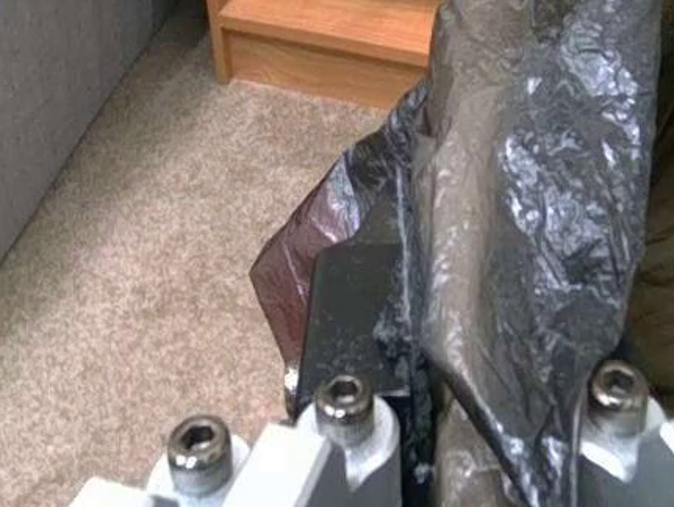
[request] How far back from the lens is the spot at pixel column 243, row 124?
[reply] 83.0 centimeters
[request] The spot at pixel column 469, row 177 vs the spot at pixel column 30, row 83: is the first one nearer the camera? Return a boolean.
[reply] true
[request] How far off is the spot at pixel column 469, row 177 from the spot at pixel column 610, row 16?
[reply] 3.8 centimeters
